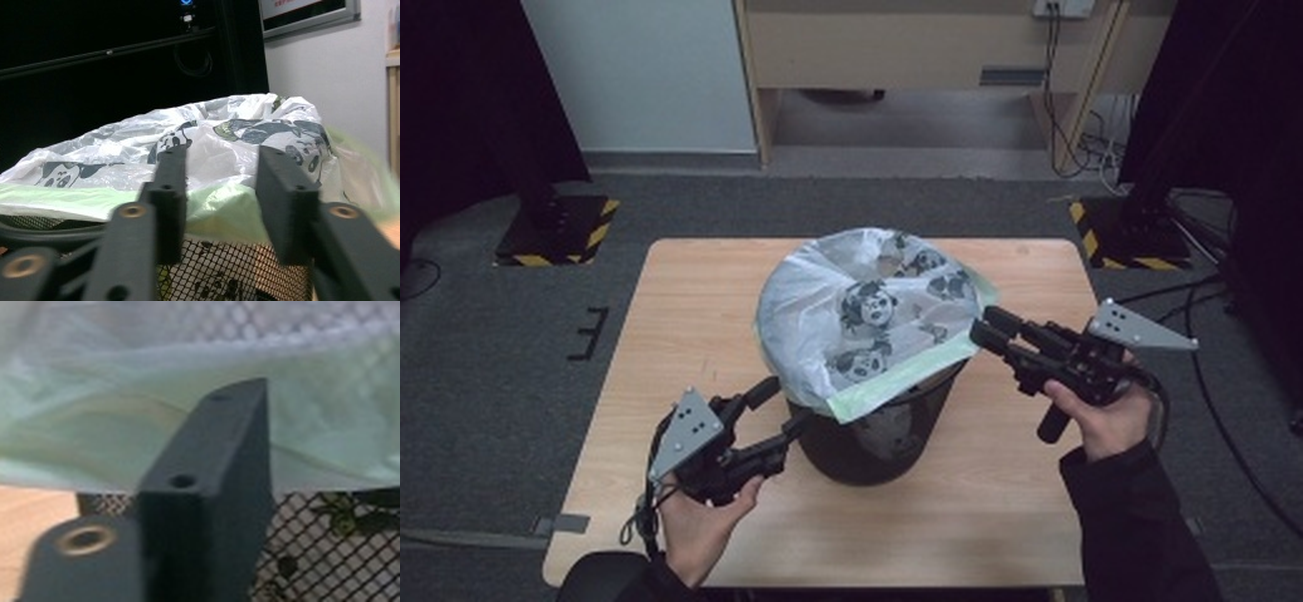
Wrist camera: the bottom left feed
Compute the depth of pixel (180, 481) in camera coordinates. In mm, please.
Its depth is about 78 millimeters.
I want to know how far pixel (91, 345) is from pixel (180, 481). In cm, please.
roughly 5.3 centimeters
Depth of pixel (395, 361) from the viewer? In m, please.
Maybe 0.098 meters.
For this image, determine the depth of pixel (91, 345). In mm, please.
It's 123 millimeters away.
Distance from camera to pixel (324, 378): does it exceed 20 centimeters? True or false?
False
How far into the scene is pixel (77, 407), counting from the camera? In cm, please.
Roughly 12.6 centimeters from the viewpoint.
